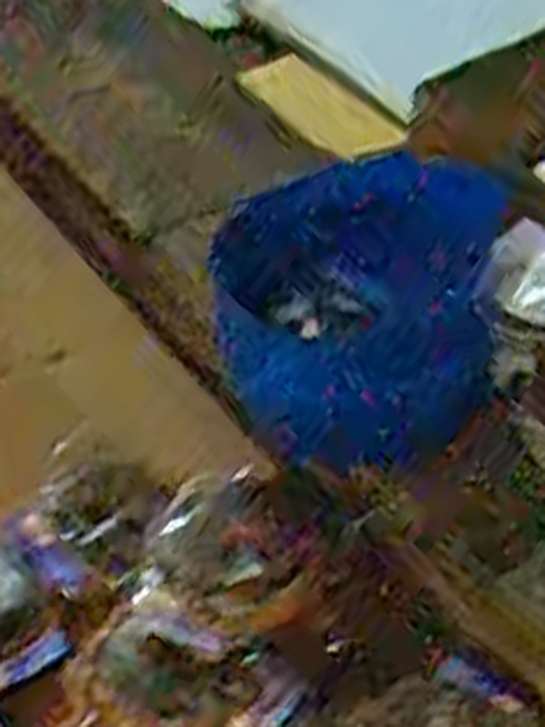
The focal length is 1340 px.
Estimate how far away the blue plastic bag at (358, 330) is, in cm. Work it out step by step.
Endpoints: (387, 150), (387, 471)
Actual size ≈ 18.2 cm
Apparent size = 471 - 150 = 321 px
Depth = focal length * actual size / apparent size = 1340 * 18.2 / 321 = 76.0 cm
